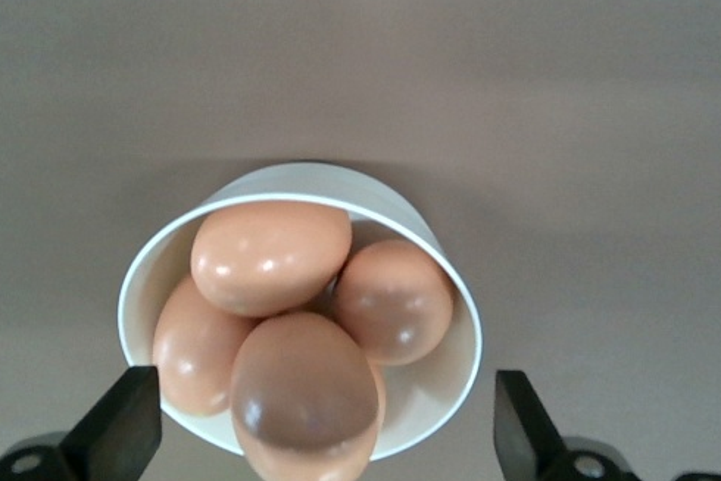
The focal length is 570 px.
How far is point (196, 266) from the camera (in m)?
0.178
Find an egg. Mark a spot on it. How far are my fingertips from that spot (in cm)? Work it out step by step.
Where the fingertips would meet: at (332, 381), depth ≈ 16.4 cm
Egg: at (306, 403), depth ≈ 16.5 cm
Ahead = object depth − fingertip depth = 16.5 − 16.4 = 0.1 cm
Right of the fingertips ≈ -0.8 cm
Down from the fingertips ≈ 0.7 cm
Straight-line distance = √(ahead² + right² + down²) = √(0.1² + (-0.8)² + 0.7²) = 1.1 cm
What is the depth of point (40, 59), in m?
0.195
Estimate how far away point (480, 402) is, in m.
0.261
